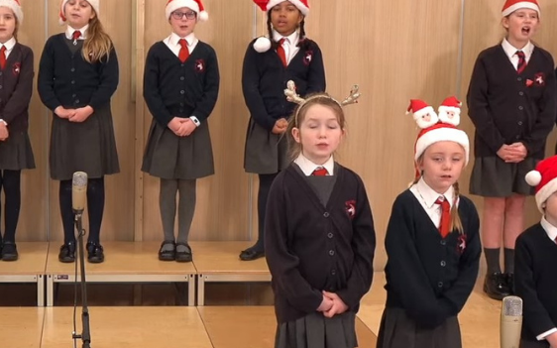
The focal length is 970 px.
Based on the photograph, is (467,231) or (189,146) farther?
(189,146)

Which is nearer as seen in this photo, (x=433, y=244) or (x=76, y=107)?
(x=433, y=244)

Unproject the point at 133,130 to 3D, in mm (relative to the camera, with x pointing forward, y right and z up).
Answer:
(5518, -833, 251)

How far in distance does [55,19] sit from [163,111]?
953 millimetres

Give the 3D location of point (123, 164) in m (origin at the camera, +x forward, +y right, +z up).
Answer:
(5.53, -0.89, 0.06)

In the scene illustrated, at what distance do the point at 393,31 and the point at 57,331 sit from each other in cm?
260

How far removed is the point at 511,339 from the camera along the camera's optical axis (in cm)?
243

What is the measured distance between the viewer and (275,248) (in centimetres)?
325

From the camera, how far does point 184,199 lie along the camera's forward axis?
16.7 feet

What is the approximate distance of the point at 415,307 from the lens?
10.7 feet

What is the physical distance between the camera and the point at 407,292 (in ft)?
10.7

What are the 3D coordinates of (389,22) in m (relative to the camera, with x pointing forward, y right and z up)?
(5.62, 0.63, 0.86)

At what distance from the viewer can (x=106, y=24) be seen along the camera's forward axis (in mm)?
5404

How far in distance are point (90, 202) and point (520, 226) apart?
2265mm

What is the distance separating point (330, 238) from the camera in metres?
3.25

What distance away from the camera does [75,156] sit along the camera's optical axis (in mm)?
4879

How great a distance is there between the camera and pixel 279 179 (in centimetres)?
329

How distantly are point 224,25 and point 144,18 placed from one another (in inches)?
18.0

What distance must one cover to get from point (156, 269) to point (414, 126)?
1.80 meters

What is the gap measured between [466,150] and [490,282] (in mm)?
1951

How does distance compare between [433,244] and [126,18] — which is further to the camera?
[126,18]
